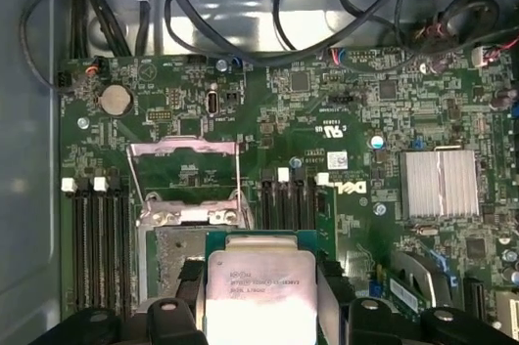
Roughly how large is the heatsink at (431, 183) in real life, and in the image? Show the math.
True span ~ 4.6 cm
Endpoints: (403, 185), (476, 182)
Span in pixels = sqrt((476 - 403)**2 + (185 - 182)**2) = 73 px
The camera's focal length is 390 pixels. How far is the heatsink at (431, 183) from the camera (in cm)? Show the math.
Depth = focal length * true span / span in pixels = 390 * 4.6 / 73 = 24.6 cm
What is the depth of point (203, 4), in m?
0.277
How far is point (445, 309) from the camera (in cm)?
10.9
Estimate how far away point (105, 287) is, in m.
0.251
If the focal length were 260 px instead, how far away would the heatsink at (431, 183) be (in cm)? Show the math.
Depth = focal length * true span / span in pixels = 260 * 4.6 / 73 = 16.4 cm
